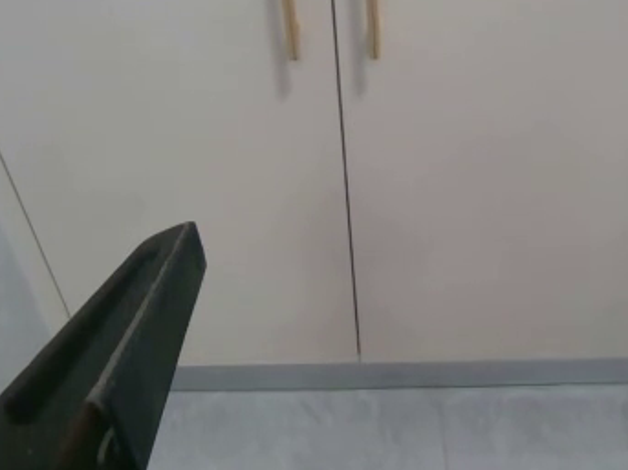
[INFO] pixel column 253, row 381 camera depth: 100.7 centimeters
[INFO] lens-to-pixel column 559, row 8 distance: 59.8 centimeters
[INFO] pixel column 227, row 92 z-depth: 67.7 centimeters
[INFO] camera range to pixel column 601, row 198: 71.6 centimeters
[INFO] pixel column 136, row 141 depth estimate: 71.6 centimeters
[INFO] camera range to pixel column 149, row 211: 76.8 centimeters
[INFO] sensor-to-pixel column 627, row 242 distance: 74.8 centimeters
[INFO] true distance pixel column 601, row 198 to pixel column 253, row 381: 61.8 centimeters
